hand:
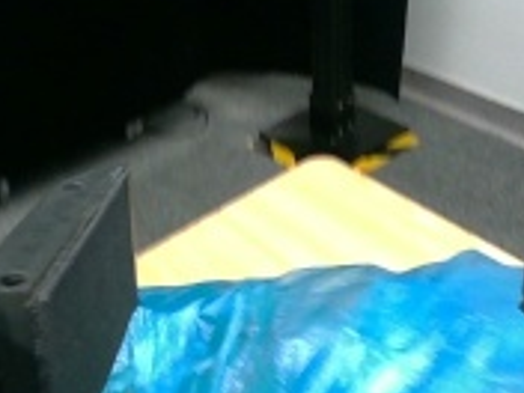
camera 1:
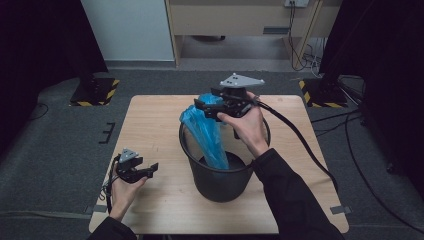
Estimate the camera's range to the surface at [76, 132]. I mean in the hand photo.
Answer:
about 5.2 feet
